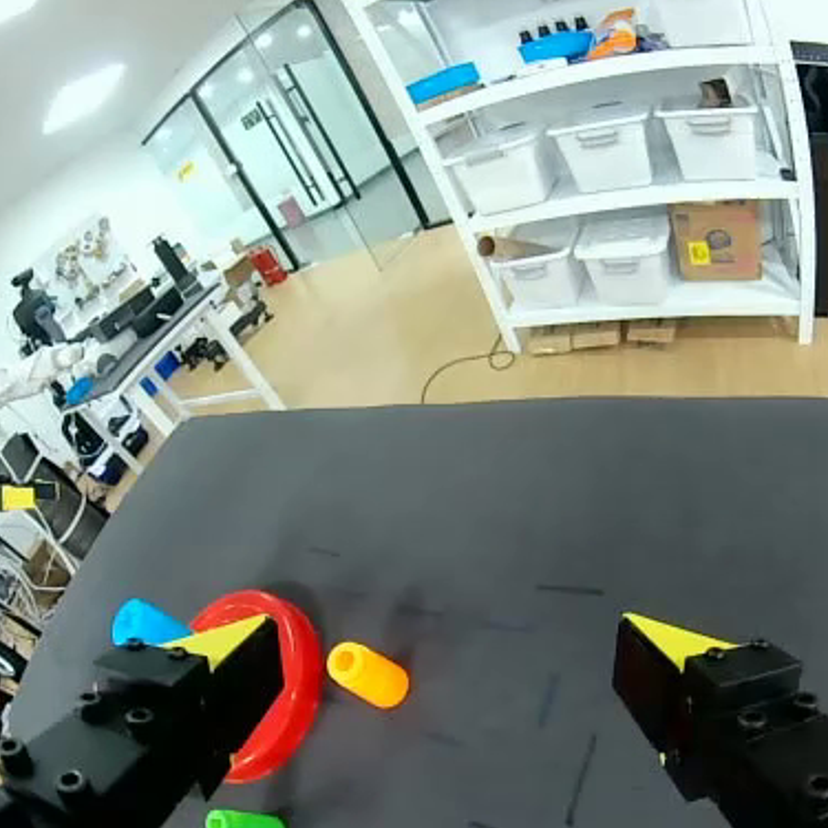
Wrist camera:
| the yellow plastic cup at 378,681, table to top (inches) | 2.1 |
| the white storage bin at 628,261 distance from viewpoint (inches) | 49.9 |
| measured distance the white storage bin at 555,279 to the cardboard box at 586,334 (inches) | 9.0 |
